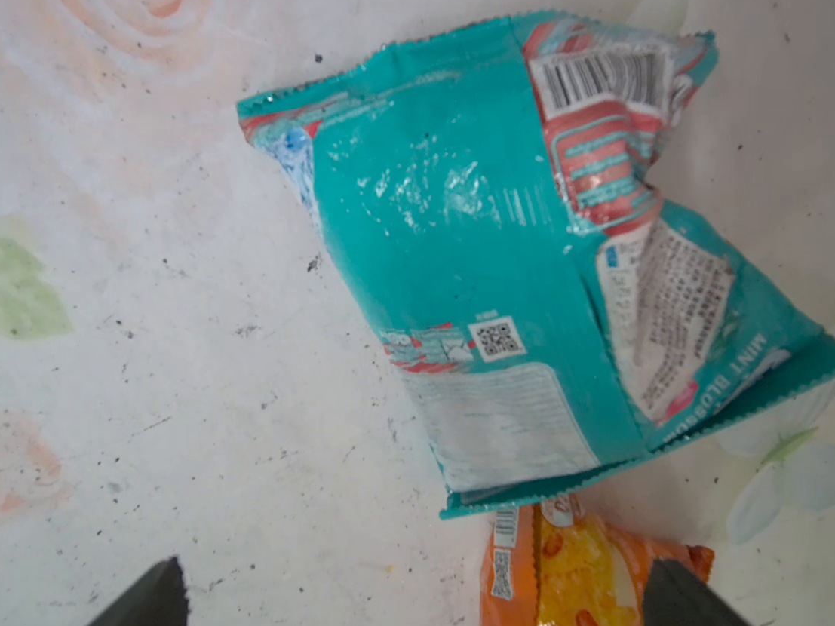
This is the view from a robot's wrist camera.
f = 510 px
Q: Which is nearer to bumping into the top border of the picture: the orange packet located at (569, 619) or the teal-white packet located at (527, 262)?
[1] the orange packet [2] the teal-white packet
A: [2] the teal-white packet
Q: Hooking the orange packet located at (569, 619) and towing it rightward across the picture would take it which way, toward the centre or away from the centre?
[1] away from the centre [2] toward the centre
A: [1] away from the centre
